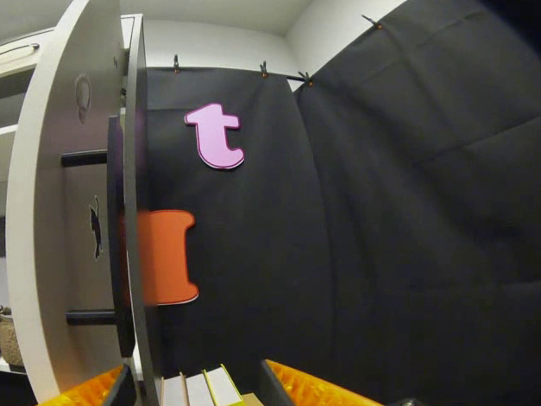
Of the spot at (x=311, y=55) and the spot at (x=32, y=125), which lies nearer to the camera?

The spot at (x=32, y=125) is nearer.

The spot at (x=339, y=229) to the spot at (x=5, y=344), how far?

~99.1 centimeters

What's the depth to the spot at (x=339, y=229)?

It's about 97.6 centimeters away.

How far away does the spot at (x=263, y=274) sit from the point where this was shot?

Estimated at 86.6 centimeters.

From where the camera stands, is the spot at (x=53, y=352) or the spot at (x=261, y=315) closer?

The nearer one is the spot at (x=53, y=352).

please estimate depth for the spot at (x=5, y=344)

I'd estimate 18.7 centimeters.

